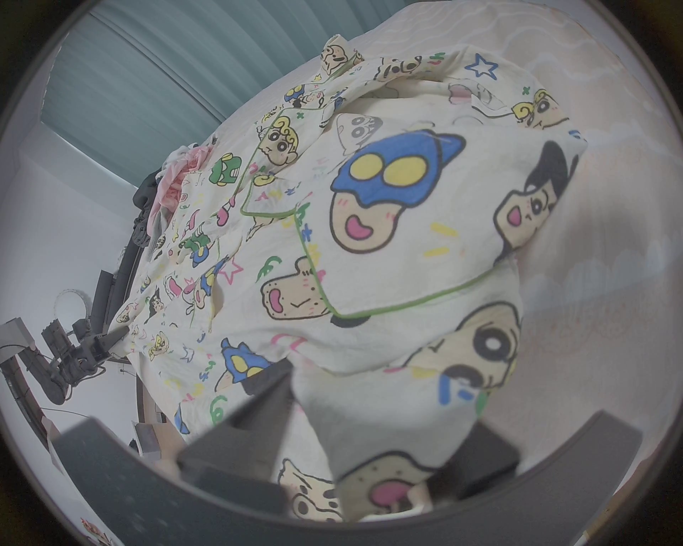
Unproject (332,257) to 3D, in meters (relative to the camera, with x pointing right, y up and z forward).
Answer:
(-0.003, 0.006, 0.075)

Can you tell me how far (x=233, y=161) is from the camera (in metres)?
0.200

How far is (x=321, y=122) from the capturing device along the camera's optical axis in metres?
0.132

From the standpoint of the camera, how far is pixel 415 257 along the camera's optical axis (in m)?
0.061

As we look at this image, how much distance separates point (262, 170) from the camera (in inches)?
5.65

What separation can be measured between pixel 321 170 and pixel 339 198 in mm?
72

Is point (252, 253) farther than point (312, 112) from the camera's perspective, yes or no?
No

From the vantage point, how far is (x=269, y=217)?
0.358 feet

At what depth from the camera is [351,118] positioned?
0.121 meters

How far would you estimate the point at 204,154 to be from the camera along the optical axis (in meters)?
0.445

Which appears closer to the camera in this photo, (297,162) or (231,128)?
(297,162)

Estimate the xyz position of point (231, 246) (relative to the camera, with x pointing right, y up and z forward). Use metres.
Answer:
(-0.094, 0.023, 0.143)

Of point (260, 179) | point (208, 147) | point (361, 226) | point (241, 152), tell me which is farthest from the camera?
point (208, 147)

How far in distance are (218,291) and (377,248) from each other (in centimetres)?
11.4

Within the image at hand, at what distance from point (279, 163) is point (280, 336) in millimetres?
142

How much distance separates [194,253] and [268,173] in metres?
0.129

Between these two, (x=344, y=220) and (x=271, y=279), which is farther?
(x=271, y=279)

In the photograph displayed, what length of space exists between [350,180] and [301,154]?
0.104 metres

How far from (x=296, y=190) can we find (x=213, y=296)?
3.76 inches

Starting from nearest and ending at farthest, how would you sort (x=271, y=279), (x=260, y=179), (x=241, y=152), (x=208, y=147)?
(x=271, y=279) < (x=260, y=179) < (x=241, y=152) < (x=208, y=147)

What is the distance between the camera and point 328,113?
127mm

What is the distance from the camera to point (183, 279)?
0.591 feet

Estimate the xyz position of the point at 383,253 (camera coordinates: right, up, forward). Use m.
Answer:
(0.015, 0.007, 0.067)
